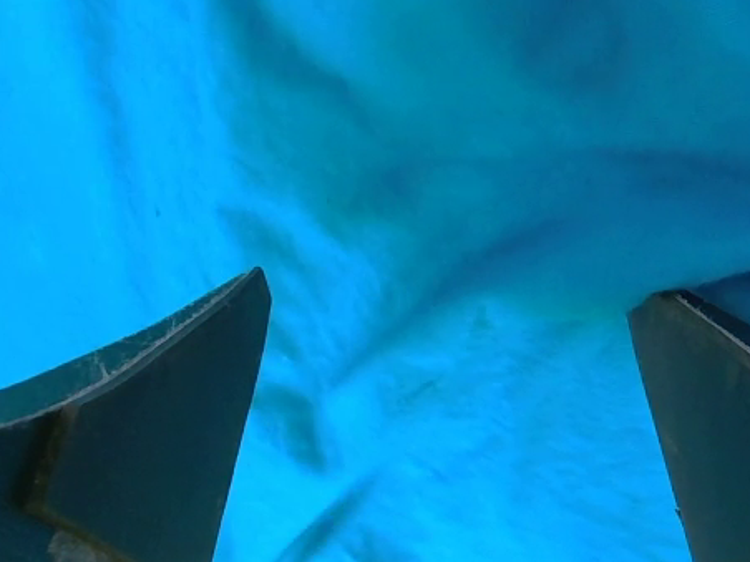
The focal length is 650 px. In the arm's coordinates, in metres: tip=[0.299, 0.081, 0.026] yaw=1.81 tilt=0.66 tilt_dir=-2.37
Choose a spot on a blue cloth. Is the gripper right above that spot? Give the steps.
Blue cloth: pixel (498, 72)
Where the gripper would land: (464, 271)
Error right in the image ≈ 0.009 m
Error up in the image ≈ 0.049 m
Image right, in the arm's axes = (cos(yaw), sin(yaw)) = (cos(1.81), sin(1.81)) = (-0.237, 0.972)
Image up, in the arm's axes = (-sin(yaw), cos(yaw)) = (-0.972, -0.237)
Move = error right · image right + error up · image up = 0.009 · (-0.237, 0.972) + 0.049 · (-0.972, -0.237) = (-0.050, -0.003) m
Goal = tip + move = (0.299, 0.081) + (-0.050, -0.003) = (0.249, 0.078) m
Length of the move = √((-0.050)² + (-0.003)²) = 0.050 m
Lined up (within 0.02 m)? 0.050 ≥ 0.02, so no
